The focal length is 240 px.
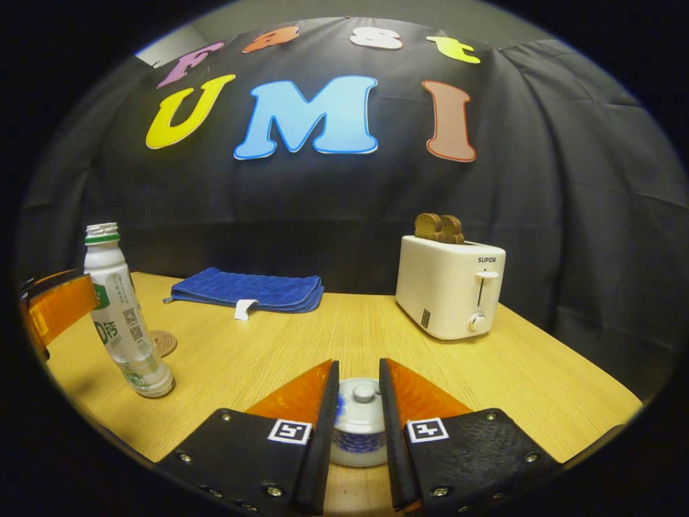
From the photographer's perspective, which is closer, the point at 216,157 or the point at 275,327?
the point at 275,327

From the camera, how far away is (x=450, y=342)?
308mm

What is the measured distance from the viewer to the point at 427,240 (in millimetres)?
364

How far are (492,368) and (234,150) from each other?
2.367 feet

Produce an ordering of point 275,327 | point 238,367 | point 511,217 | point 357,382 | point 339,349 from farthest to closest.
1. point 511,217
2. point 275,327
3. point 339,349
4. point 238,367
5. point 357,382

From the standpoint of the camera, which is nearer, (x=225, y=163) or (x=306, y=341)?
(x=306, y=341)

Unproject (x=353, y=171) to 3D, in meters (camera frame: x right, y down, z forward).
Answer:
(0.020, -0.230, 0.495)

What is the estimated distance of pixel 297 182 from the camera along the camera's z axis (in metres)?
0.50

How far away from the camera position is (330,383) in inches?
4.22

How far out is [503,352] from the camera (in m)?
0.25

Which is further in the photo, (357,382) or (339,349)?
(339,349)

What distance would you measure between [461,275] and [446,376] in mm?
156

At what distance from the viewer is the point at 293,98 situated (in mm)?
449

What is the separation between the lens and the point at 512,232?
498 millimetres

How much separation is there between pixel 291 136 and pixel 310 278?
405 millimetres

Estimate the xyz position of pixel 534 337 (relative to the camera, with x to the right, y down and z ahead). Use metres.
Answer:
(0.335, 0.156, 0.273)

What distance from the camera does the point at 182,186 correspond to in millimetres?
487

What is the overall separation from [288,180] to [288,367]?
1.454 feet

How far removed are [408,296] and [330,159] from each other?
385 mm

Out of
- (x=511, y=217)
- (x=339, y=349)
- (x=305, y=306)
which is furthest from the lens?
(x=511, y=217)

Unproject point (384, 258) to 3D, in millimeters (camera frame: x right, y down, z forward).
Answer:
(97, 1, 550)

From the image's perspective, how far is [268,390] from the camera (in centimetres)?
20.0

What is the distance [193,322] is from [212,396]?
21.9cm
